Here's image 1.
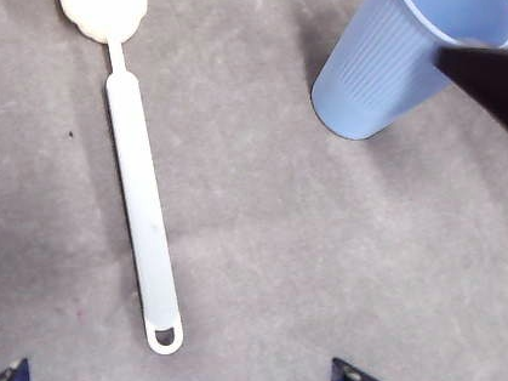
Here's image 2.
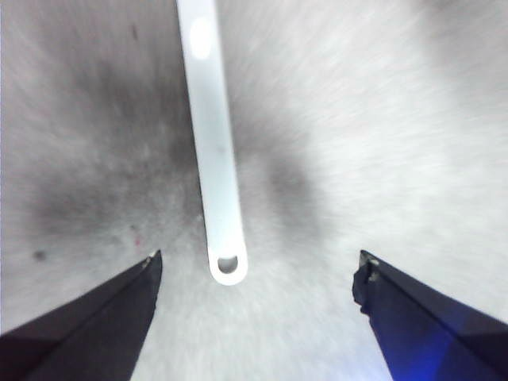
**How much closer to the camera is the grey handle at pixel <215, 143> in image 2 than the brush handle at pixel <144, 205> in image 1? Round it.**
5 inches

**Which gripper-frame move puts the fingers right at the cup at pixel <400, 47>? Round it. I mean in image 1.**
right 5 inches, up 3 inches, forward 8 inches

